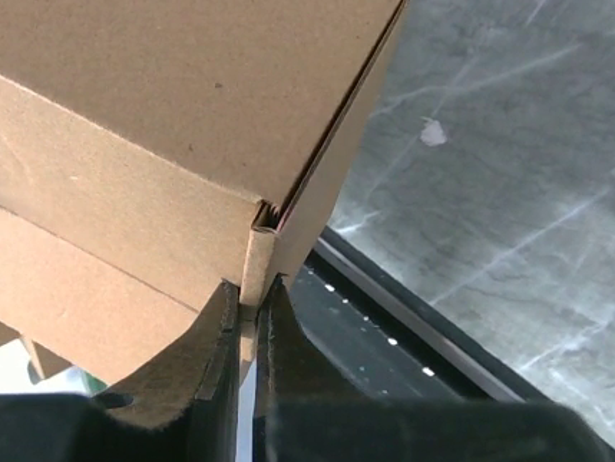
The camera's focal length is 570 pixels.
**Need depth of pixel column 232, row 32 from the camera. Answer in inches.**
4.2 in

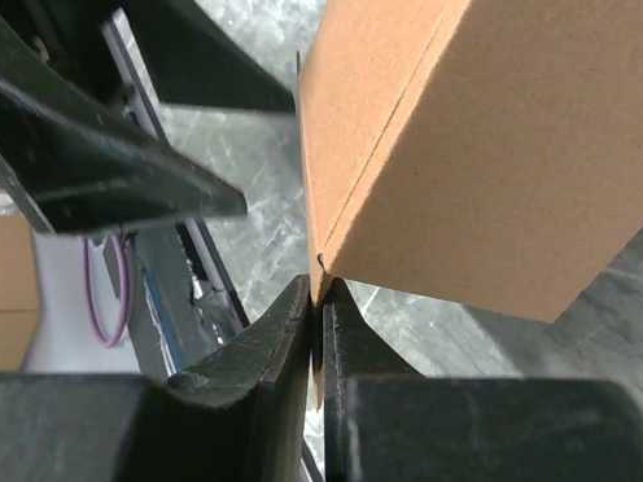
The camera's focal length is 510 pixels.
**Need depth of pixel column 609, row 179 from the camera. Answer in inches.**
3.9 in

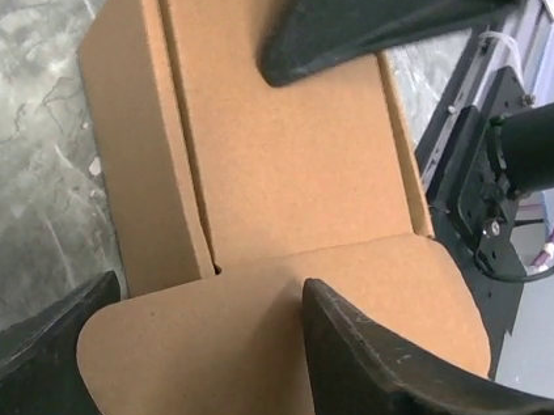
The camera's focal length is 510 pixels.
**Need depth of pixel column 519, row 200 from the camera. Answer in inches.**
16.6 in

